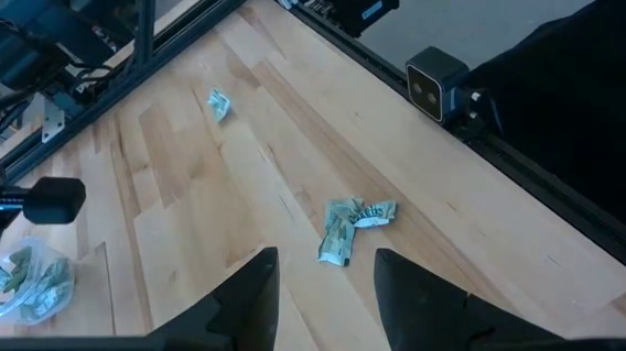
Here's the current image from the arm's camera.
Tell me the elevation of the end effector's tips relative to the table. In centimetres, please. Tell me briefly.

The tips are 16.2 centimetres up.

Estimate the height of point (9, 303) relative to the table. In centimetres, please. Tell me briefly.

It's 5.5 centimetres up.

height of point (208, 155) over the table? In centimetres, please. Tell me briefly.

It's 0.0 centimetres up.

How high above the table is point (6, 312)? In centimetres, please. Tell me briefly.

Its height is 5.2 centimetres.

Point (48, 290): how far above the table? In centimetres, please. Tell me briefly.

Its height is 2.9 centimetres.

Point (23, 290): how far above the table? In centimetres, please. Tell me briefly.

Its height is 5.1 centimetres.

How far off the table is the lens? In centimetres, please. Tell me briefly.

The camera is at 26.0 centimetres.

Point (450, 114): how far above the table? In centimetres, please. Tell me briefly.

It's 1.9 centimetres up.

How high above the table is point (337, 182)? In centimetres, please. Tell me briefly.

Its height is 0.0 centimetres.

